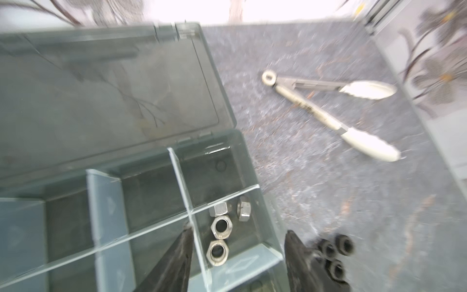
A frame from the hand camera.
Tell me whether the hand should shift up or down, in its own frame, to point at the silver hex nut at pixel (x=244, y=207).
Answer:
down
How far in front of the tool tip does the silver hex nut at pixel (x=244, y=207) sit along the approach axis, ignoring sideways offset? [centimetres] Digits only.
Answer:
8
